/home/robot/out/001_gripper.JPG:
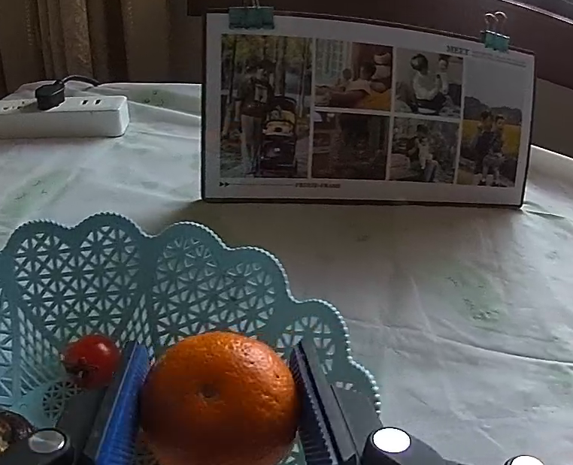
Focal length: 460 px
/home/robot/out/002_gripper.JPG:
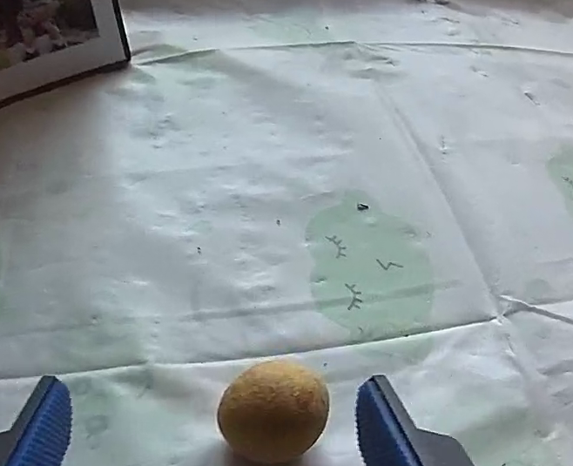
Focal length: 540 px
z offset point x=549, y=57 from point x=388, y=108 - 63 millimeters
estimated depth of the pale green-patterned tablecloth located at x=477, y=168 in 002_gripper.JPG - 224 millimeters
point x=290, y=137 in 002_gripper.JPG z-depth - 230 millimeters
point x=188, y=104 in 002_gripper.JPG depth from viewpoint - 246 millimeters
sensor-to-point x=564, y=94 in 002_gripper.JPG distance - 282 millimeters
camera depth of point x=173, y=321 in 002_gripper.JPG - 162 millimeters
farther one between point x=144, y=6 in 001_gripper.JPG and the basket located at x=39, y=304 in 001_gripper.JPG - Point x=144, y=6 in 001_gripper.JPG
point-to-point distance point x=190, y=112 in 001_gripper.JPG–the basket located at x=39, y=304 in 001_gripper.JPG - 311 millimeters
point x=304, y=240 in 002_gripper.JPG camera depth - 189 millimeters
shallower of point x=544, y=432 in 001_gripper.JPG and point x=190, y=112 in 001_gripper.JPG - Point x=544, y=432 in 001_gripper.JPG
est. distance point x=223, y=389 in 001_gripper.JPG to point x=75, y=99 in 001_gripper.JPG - 423 millimeters
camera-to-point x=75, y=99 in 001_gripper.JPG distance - 426 millimeters
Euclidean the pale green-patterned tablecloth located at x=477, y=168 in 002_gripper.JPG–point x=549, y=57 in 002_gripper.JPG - 157 millimeters
